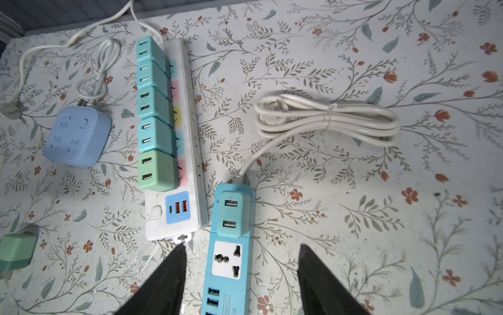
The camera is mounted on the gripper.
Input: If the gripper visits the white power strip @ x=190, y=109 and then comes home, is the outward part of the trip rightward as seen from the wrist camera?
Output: No.
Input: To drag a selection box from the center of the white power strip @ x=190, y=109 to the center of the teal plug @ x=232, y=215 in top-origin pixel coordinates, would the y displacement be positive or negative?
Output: Positive.
